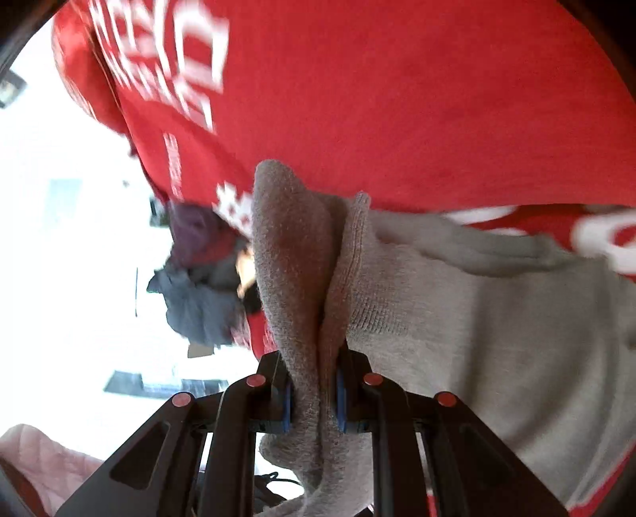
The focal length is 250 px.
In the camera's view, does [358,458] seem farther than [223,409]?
Yes

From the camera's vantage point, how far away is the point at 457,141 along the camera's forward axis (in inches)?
5.09

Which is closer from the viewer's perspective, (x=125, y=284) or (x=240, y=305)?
(x=240, y=305)

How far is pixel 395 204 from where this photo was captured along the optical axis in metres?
0.247

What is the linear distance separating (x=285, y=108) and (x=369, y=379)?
22.5cm

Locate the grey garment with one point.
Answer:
(477,318)

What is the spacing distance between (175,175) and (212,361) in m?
3.181

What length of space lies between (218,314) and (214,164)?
24.57 inches

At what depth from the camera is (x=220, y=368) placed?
124.72 inches

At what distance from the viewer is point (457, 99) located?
10.1 centimetres

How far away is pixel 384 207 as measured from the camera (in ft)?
0.856

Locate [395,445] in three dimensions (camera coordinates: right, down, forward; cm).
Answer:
(2.2, 4.5, 4.8)

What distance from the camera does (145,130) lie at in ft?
1.207

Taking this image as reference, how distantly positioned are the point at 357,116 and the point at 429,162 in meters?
0.067

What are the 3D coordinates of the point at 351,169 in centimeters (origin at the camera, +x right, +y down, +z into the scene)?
(4.0, -10.0, 22.7)

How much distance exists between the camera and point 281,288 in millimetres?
95

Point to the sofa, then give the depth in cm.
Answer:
(397, 99), 12.6 cm

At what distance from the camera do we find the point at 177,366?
2.944m

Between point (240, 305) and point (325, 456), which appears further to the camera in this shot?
point (240, 305)
